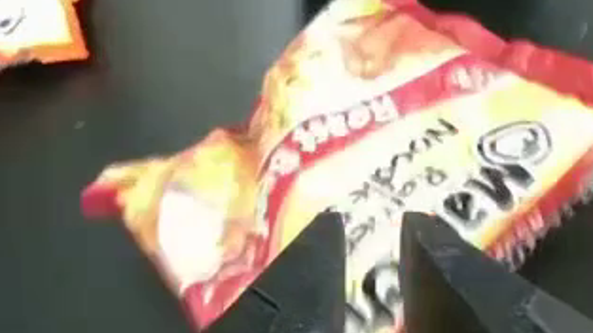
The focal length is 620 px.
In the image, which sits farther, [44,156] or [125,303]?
[44,156]

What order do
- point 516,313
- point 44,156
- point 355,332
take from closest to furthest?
1. point 516,313
2. point 355,332
3. point 44,156

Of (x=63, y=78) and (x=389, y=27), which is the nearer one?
(x=389, y=27)

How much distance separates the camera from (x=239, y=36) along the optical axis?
0.268 metres

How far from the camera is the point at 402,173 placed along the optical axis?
162 millimetres

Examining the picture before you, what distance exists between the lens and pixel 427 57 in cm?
18.5

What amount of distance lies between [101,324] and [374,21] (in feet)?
0.429

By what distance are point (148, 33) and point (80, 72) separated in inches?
1.35

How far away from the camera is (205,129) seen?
0.791 ft

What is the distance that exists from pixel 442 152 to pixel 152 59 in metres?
0.151

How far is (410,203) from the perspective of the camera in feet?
0.516

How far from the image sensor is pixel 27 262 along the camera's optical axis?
220 millimetres

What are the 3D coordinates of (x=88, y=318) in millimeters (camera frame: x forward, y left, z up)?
(204, 67, -49)

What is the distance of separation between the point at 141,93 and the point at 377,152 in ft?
0.419

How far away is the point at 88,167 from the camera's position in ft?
0.786

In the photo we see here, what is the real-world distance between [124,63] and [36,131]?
4.6 centimetres

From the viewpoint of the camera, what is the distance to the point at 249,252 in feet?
0.554

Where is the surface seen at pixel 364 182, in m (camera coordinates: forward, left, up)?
(0.163, -0.018, -0.004)

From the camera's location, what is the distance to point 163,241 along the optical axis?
0.606 ft

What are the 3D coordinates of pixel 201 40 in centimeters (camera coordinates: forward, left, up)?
(27.0, 4.1, 5.5)

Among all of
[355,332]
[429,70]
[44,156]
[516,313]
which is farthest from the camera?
[44,156]

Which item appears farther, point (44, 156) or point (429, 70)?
point (44, 156)

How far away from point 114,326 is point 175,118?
0.084 metres
